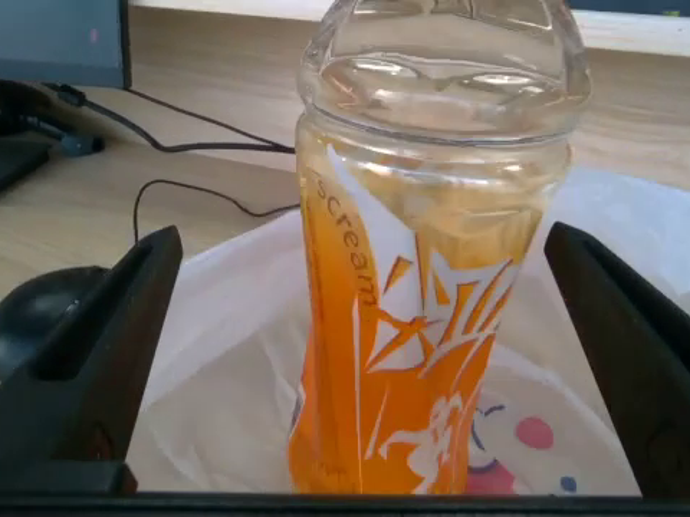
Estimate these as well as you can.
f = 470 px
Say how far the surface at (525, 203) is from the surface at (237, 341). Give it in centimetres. Around 15.5 centimeters.
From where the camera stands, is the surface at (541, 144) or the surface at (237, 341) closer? That's the surface at (541, 144).
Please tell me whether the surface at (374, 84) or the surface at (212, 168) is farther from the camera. That's the surface at (212, 168).
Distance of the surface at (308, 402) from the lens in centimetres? Looks like 16.1 centimeters.
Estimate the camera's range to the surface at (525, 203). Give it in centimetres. I'd say 10.2 centimeters.
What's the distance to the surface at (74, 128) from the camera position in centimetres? I'd say 51.4 centimeters.
